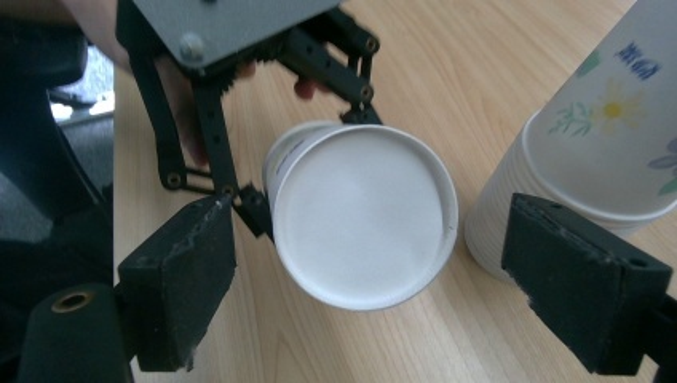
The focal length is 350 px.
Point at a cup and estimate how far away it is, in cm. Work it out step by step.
Location: (591, 157)
Endpoints: (546, 103), (666, 213)
Size in pixels = √((666 − 546)² + (213 − 103)²) = 163 px
Actual size ≈ 6.7 cm
Depth = focal length × actual size ÷ size in pixels = 350 × 6.7 ÷ 163 = 14.4 cm
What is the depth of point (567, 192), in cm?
15.3
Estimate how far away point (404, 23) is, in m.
0.394
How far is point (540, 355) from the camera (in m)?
0.210
